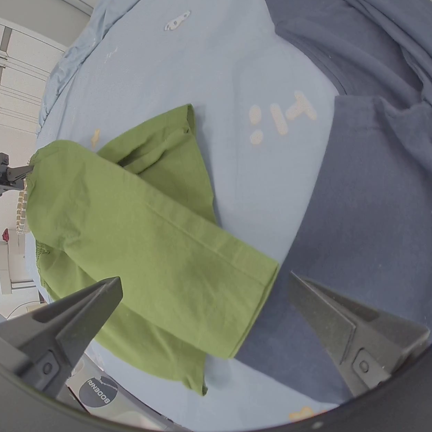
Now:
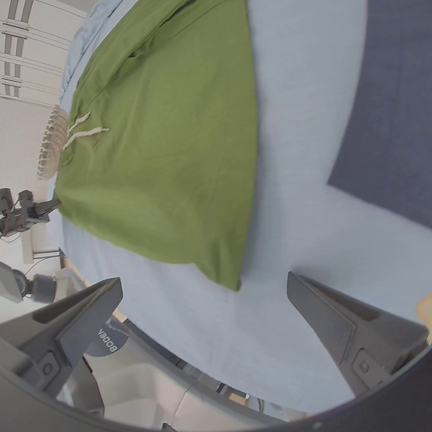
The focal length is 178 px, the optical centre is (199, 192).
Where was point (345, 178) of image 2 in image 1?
[242, 352]
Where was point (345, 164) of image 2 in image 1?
[243, 346]
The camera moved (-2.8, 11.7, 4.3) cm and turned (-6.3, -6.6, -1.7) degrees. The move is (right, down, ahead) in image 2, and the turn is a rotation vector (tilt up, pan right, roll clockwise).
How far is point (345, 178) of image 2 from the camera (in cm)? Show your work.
In image 1: (242, 352)
Lens distortion: too large to triangulate
Depth ≈ 7.1 cm
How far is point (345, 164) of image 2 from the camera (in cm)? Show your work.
In image 1: (243, 346)
Lens distortion: too large to triangulate
Depth ≈ 7.0 cm
